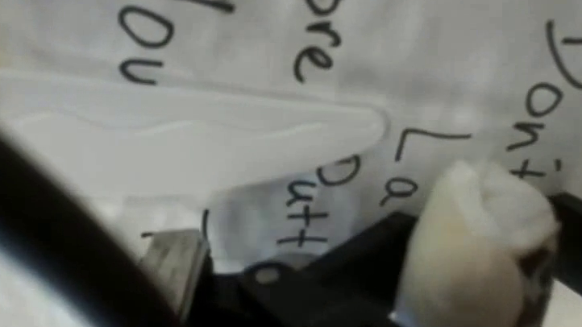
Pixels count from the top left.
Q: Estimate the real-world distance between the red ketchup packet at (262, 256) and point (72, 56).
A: I don't see the red ketchup packet anywhere in the frame.
